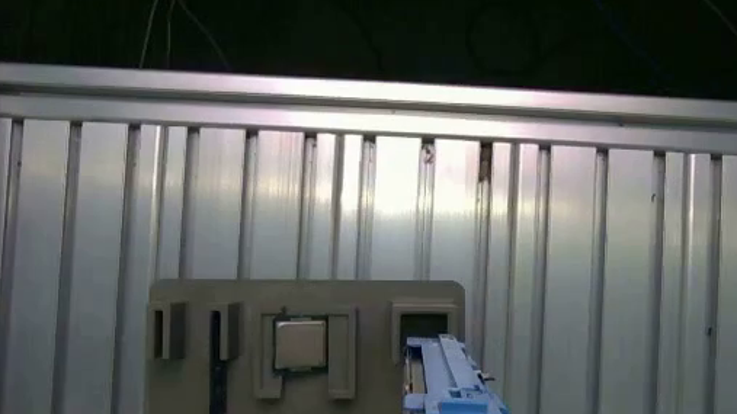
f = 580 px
The distance between the lens and the chip at (298, 345) is 0.370 m.
Side to side, the width of the chip at (298, 345) is about 0.033 m.
